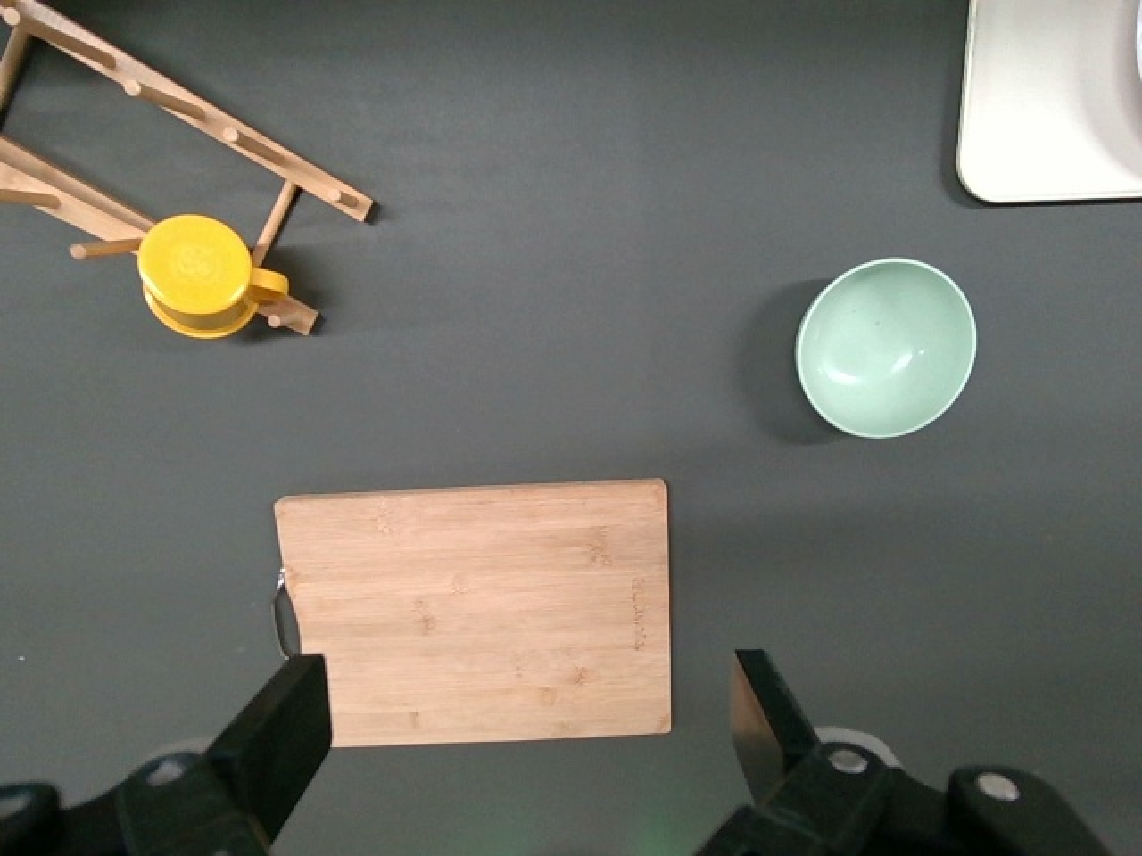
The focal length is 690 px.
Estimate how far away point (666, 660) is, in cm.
61.1
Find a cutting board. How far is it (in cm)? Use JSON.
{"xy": [470, 614], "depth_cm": 60.1}
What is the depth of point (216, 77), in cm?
51.9
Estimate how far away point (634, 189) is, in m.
0.539
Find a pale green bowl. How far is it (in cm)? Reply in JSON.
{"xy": [885, 339], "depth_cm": 55.2}
